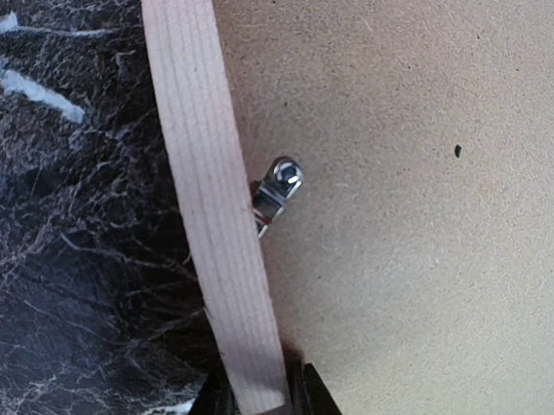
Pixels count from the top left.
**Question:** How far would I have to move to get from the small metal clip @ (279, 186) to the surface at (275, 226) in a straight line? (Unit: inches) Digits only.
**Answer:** 0.4

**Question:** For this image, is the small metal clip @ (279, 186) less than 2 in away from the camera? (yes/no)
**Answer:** no

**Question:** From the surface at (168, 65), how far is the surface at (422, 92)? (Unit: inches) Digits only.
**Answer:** 2.8

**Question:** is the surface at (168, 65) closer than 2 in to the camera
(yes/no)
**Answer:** no

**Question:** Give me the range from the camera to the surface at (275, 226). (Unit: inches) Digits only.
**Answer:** 3.4

